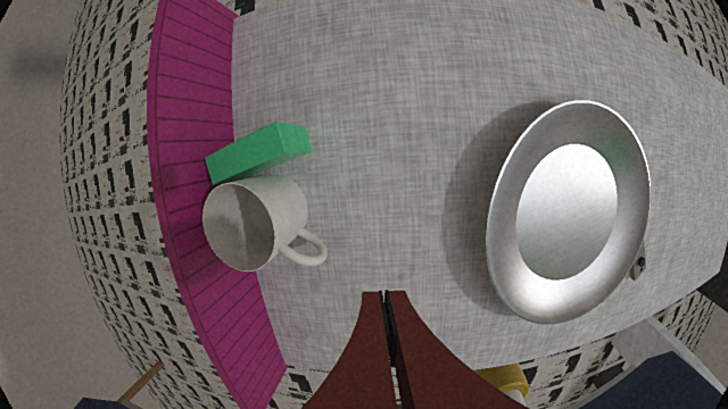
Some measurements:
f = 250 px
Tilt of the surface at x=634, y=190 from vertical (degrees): 58 deg
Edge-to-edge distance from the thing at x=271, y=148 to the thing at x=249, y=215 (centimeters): 0.5 centimetres
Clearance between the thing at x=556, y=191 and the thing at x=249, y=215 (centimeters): 16.2 centimetres
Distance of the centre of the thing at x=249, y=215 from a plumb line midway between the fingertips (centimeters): 14.2 centimetres
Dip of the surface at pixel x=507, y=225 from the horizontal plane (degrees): 27 deg
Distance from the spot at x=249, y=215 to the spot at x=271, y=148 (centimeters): 13.1 centimetres
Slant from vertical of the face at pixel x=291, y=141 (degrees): 0 deg
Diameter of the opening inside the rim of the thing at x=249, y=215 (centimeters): 8.5 centimetres
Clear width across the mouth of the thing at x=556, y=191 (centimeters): 27.2 centimetres
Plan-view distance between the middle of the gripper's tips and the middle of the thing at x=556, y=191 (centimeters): 23.2 centimetres
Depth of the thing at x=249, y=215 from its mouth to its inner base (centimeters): 8.4 centimetres
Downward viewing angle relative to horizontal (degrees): 75 deg
